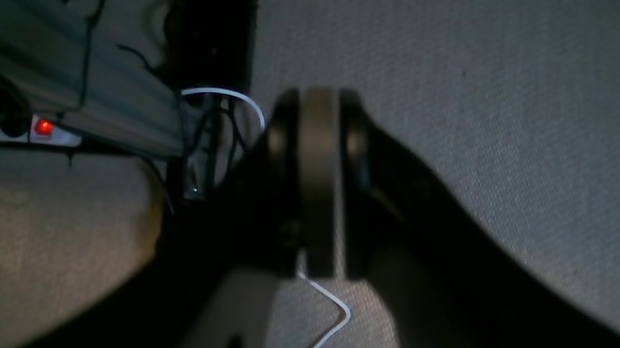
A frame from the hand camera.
point 197,119 distance to camera = 0.616 m.
point 358,309 distance to camera = 0.733 m.
the aluminium beam at 5,37 distance to camera = 0.216 m.
point 599,304 distance to camera = 0.740 m.
point 522,65 distance to camera = 0.760 m.
point 145,258 distance to camera = 0.730 m.
d(the aluminium beam at 5,37, point 197,119) = 0.400 m.
point 291,73 depth value = 0.757 m.
